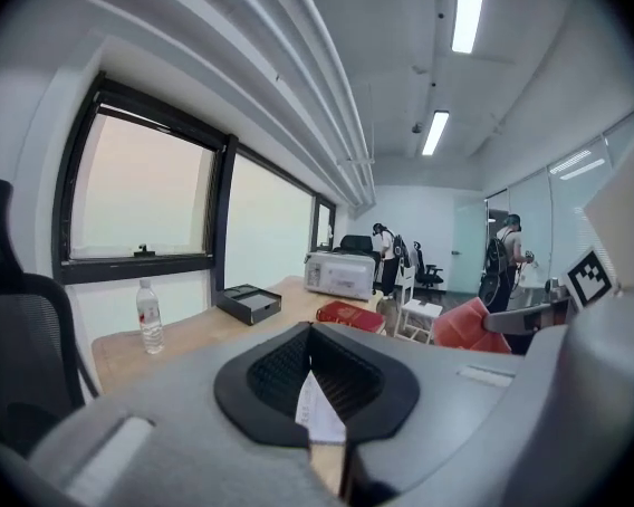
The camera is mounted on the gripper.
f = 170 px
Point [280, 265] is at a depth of 1.95 m.
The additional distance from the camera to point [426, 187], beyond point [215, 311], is 3.00 m.
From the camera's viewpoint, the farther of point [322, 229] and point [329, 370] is point [322, 229].
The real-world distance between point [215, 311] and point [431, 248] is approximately 4.40 m.
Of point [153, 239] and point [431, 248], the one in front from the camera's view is point [153, 239].
